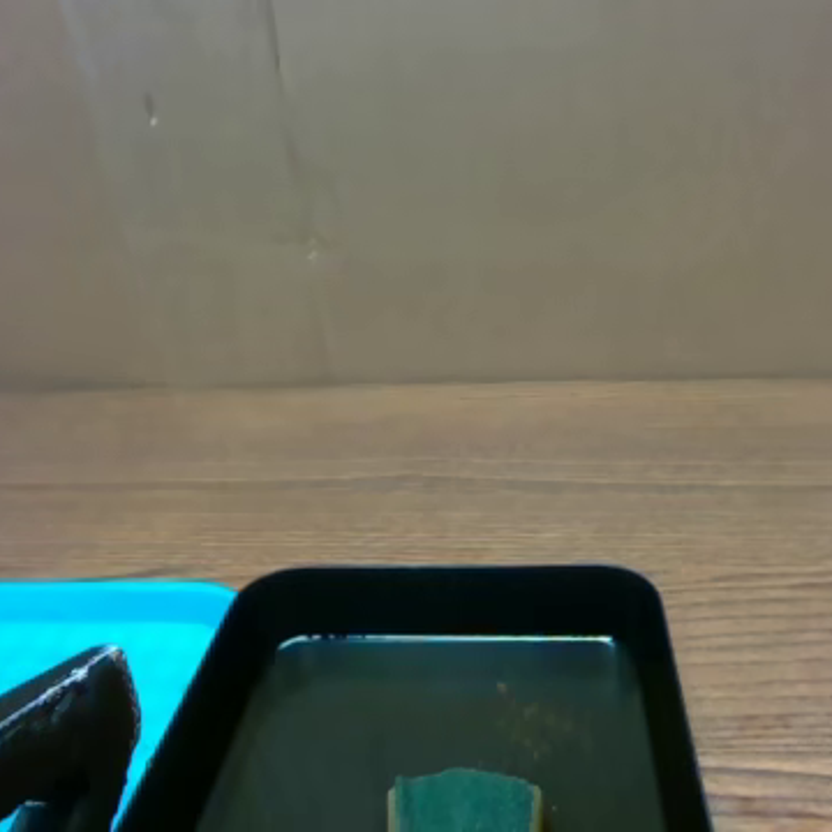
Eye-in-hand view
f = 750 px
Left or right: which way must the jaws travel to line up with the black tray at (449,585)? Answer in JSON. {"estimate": "left"}
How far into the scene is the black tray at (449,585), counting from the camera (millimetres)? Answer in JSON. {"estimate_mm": 346}
